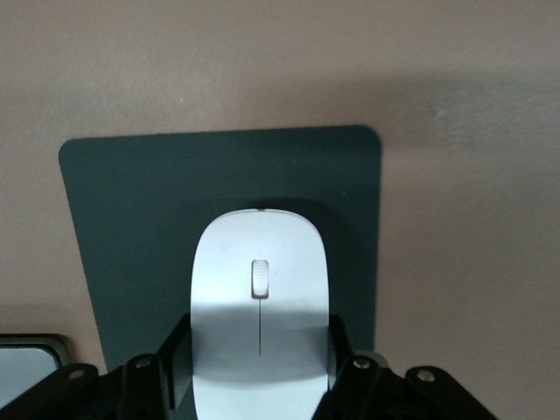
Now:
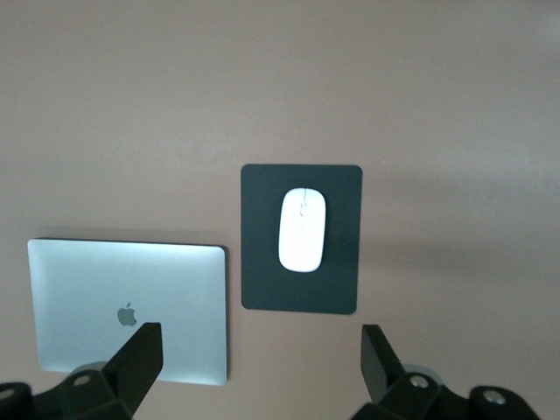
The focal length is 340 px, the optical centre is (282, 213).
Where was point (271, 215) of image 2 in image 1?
[156, 264]
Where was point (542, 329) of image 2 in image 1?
out of view
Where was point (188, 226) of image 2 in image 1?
out of view
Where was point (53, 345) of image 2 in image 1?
out of view
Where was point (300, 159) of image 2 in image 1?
[211, 119]
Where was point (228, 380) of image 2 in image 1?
out of view
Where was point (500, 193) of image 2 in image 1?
out of view
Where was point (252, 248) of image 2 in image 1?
[124, 338]
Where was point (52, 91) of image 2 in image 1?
out of view
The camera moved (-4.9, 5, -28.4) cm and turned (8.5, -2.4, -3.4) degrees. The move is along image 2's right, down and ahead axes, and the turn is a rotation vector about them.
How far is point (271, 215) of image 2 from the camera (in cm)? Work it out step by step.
Match in image 1: (156, 264)
Lens distortion: small
Without the rotation = (156, 264) rotated by (-8.5, 2.4, 3.4) degrees = (164, 309)
Parallax in x = 164 - 271 = -107 px
Pixels from centre = 164 - 282 = -118 px
Depth = (focal length * move right - pixels from centre * move ahead) / parallax = (340 * (-4.9) - (-118) * (-28.4)) / (-107) = (-1666 - 3351.2) / (-107) = -5017.2 / (-107) = 46.9 cm
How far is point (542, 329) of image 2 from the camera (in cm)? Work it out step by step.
Match in image 1: out of view, so can't triangulate
Estimated depth: about 45.6 cm
